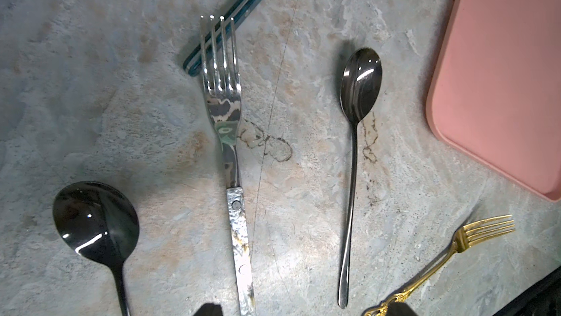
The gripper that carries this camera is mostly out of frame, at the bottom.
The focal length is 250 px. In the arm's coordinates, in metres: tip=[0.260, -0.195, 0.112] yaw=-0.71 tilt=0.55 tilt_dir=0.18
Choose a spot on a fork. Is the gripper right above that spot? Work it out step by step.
Fork: pixel (239, 249)
Where the gripper would land: (257, 235)
Offset right in the image ~ -0.015 m
Offset up in the image ~ -0.005 m
Image right, in the arm's axes = (cos(yaw), sin(yaw)) = (cos(-0.71), sin(-0.71)) = (0.758, -0.652)
Image up, in the arm's axes = (-sin(yaw), cos(yaw)) = (0.652, 0.758)
Move = offset right * image right + offset up * image up = -0.015 * (0.758, -0.652) + (-0.005) * (0.652, 0.758) = (-0.015, 0.006) m
New position = tip + move = (0.260, -0.195) + (-0.015, 0.006) = (0.245, -0.189) m
Length of the move = sqrt((-0.015)**2 + 0.006**2) = 0.016 m
Lined up (within 0.02 m)? 0.016 < 0.02, so yes
